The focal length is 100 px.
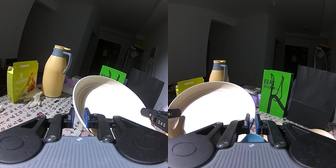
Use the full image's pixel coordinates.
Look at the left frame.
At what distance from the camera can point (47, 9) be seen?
2.514 meters

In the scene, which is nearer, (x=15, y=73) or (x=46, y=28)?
(x=15, y=73)

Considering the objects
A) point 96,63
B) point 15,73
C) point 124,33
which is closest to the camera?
point 15,73

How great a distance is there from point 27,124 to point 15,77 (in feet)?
1.325

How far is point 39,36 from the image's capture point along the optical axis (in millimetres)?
2885

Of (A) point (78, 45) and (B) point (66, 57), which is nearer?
(B) point (66, 57)

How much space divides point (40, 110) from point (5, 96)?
228 mm

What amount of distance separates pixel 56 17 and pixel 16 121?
11.253 feet

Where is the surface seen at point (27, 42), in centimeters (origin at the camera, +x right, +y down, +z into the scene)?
(-217.7, -161.7, 300.6)

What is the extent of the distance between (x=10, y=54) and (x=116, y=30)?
14.324 ft

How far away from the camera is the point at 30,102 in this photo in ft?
1.435

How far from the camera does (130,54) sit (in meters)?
2.864

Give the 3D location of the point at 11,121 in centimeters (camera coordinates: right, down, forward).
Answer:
(-28.8, 14.8, 28.2)

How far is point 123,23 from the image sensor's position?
3.017 metres

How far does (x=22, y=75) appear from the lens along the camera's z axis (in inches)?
16.21

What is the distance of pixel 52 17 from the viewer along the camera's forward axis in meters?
2.652

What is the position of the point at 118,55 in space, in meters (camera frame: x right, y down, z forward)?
(1.707, -1.443, 4.457)

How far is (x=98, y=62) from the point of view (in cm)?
471.9

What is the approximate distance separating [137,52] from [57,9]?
3.130 metres

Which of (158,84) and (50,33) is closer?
(158,84)

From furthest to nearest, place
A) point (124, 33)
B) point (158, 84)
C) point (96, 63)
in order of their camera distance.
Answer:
point (96, 63)
point (124, 33)
point (158, 84)

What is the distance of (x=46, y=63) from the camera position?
54.0 centimetres

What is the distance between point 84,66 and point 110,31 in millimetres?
2223
